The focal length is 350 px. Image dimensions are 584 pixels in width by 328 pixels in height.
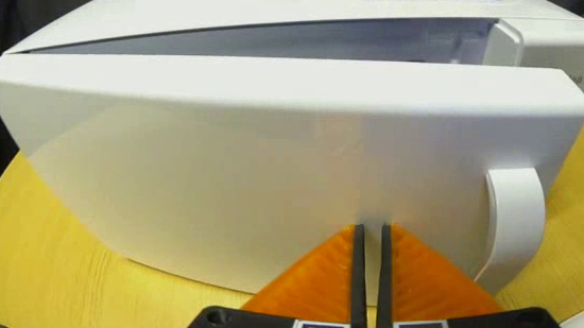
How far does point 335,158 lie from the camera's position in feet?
0.402

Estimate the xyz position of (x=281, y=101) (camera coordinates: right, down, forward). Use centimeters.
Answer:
(-0.4, -2.3, 10.9)

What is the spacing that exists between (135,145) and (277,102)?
0.078 metres

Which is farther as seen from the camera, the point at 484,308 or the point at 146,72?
the point at 146,72

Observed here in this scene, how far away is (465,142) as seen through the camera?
4.15 inches

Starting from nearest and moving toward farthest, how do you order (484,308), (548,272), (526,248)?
(484,308) < (526,248) < (548,272)

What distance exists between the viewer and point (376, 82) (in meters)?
0.106

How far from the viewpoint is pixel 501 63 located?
0.463 ft

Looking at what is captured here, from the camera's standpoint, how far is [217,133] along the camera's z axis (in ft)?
0.412

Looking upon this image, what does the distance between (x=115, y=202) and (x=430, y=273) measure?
0.180m

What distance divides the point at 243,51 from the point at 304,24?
0.035 metres

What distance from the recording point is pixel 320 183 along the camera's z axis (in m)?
0.134

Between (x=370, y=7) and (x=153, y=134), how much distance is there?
127 mm

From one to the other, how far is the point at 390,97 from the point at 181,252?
0.194 m

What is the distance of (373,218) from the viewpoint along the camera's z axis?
0.477 ft

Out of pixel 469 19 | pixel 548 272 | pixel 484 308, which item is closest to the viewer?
pixel 484 308

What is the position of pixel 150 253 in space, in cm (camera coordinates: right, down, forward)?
(-11.6, 8.6, 24.9)

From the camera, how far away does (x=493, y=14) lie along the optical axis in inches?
5.45

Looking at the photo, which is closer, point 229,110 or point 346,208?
point 229,110

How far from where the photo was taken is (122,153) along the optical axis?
0.151m

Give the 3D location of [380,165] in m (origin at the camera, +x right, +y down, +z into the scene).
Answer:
(0.032, 0.001, 0.120)

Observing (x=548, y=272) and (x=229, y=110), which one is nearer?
(x=229, y=110)

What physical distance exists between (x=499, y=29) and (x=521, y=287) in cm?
25.6
